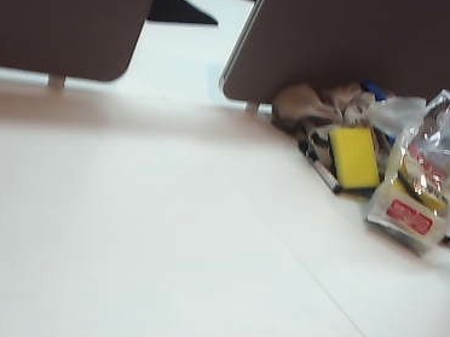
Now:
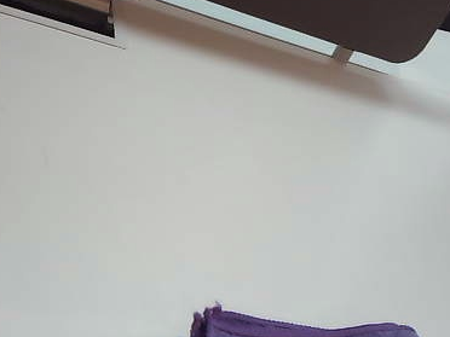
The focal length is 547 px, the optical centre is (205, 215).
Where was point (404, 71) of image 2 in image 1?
[121, 85]
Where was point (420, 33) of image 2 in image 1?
[121, 57]
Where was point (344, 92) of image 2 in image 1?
[59, 125]
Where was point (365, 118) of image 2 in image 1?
[80, 150]
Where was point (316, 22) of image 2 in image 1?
[22, 61]
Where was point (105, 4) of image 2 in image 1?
out of view
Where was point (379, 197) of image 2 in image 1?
[86, 233]
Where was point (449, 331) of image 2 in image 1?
out of view
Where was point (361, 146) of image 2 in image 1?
[73, 183]
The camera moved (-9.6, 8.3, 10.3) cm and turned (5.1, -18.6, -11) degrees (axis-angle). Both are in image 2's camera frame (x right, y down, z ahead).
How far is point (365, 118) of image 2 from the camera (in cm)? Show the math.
Match in image 1: (80, 150)
Lens distortion: small
Corrected for the turn = (80, 150) rotated by (-5.1, 18.6, 11) degrees = (269, 195)
Shift in x = 269 - 365 = -96 px
Pixels from centre = 269 - 205 = 64 px
Depth = (focal length × move right - pixels from centre × move ahead) / shift = (547 × (-9.6) - 64 × 10.3) / (-96) = (-5251.2 - 659.2) / (-96) = -5910.4 / (-96) = 61.6 cm
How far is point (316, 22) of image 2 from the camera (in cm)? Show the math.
Match in image 1: (22, 61)
Lens distortion: small
Corrected for the turn = (22, 61) rotated by (-5.1, 18.6, 11) degrees = (233, 105)
Shift in x = 233 - 316 = -83 px
Pixels from centre = 233 - 205 = 28 px
Depth = (focal length × move right - pixels from centre × move ahead) / shift = (547 × (-9.6) - 28 × 10.3) / (-83) = (-5251.2 - 288.4) / (-83) = -5539.6 / (-83) = 66.7 cm
